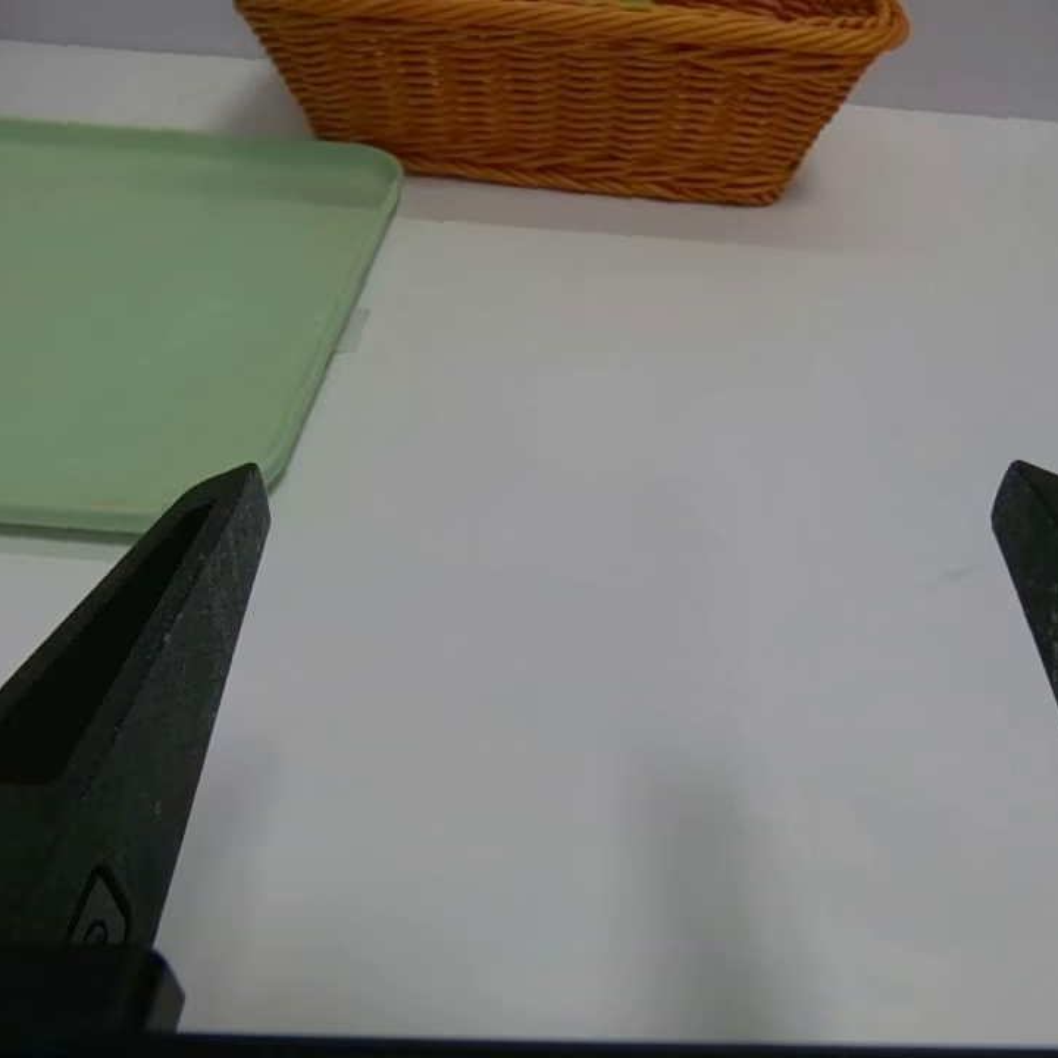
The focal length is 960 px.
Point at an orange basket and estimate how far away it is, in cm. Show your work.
Position in the image: (613, 97)
Edges: (299, 102), (842, 102)
Size in pixels = 842 − 299 = 543 px
Real size ≈ 24.2 cm
Depth = focal length × real size ÷ size in pixels = 960 × 24.2 ÷ 543 = 42.8 cm
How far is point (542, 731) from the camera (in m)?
0.220
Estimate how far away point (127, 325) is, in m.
0.340
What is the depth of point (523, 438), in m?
0.304
